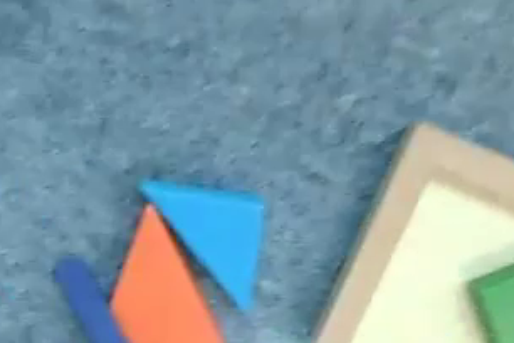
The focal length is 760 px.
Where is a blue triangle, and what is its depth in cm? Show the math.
Position in the image: (217, 224)
Edges: (191, 249), (252, 195)
Span in the image = √((252 - 191)² + (249 - 195)²) = 81 px
True span ≈ 2.3 cm
Depth = focal length · true span / span in the image = 760 · 2.3 / 81 = 21.6 cm
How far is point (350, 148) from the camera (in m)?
0.213
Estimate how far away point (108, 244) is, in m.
0.222
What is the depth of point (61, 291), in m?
0.226
